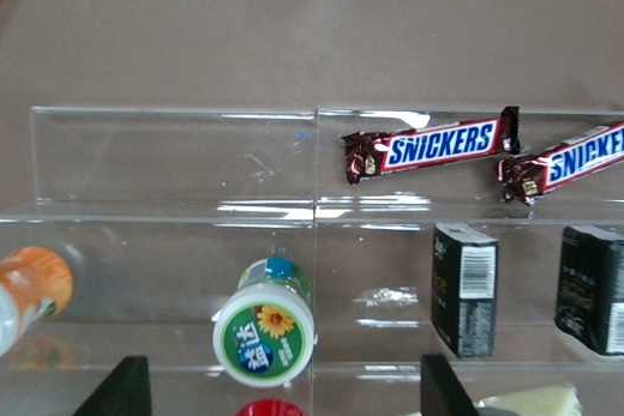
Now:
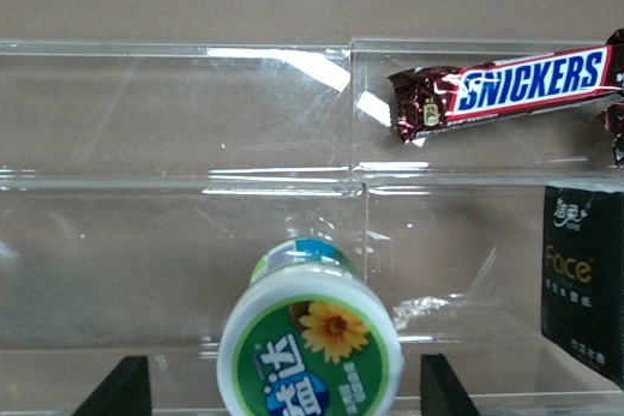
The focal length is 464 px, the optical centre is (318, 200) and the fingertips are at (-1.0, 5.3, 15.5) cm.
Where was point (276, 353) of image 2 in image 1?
[244, 332]
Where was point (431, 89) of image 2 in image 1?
[370, 147]
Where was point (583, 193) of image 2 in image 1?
[445, 237]
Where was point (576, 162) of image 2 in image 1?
[480, 198]
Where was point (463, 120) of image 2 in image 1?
[392, 170]
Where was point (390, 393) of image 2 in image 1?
[306, 355]
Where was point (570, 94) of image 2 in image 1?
[469, 153]
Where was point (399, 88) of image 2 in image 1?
[347, 146]
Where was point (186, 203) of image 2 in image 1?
[197, 230]
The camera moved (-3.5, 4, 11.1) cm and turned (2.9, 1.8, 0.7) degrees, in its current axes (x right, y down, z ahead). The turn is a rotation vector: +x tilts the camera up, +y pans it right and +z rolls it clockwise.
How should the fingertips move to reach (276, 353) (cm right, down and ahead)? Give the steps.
In image 1: (244, 332)
Lens distortion: small
Without the rotation = (244, 332) rotated by (-2.9, -1.8, -0.7) degrees = (229, 360)
Shift in x = 229 − 276 = -47 px
Pixels from centre = 229 − 318 = -89 px
Depth = (focal length × move right − pixels from centre × move ahead) / shift = (464 × (-3.5) − (-89) × 11.1) / (-47) = (-1624 − (-987.9)) / (-47) = -636.1 / (-47) = 13.5 cm
Right of the camera = (x − centre x) × depth / focal length = (276 − 318) × 13.5 / 464 = -1.2 cm
Down from the camera = (y − centre y) × depth / focal length = (353 − 200) × 13.5 / 464 = 4.5 cm
From the fingertips = (right, down, depth) − fingertips = (-1.2, 4.5, 13.5) − (-1.0, 5.3, 15.5) = (-0.2, -0.8, -2.0) cm
Between the fingers? maybe
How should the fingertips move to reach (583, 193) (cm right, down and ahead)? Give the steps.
In image 1: (445, 237)
Lens distortion: small
Without the rotation = (445, 237) rotated by (-2.9, -1.8, -0.7) degrees = (431, 259)
Shift in x = 431 − 583 = -152 px
Pixels from centre = 431 − 318 = 113 px
Depth = (focal length × move right − pixels from centre × move ahead) / shift = (464 × (-3.5) − 113 × 11.1) / (-152) = (-1624 − 1254.3) / (-152) = -2878.3 / (-152) = 18.9 cm
Right of the camera = (x − centre x) × depth / focal length = (583 − 318) × 18.9 / 464 = 10.8 cm
Down from the camera = (y − centre y) × depth / focal length = (193 − 200) × 18.9 / 464 = -0.3 cm
From the fingertips = (right, down, depth) − fingertips = (10.8, -0.3, 18.9) − (-1.0, 5.3, 15.5) = (11.8, -5.6, 3.4) cm
Between the fingers? no
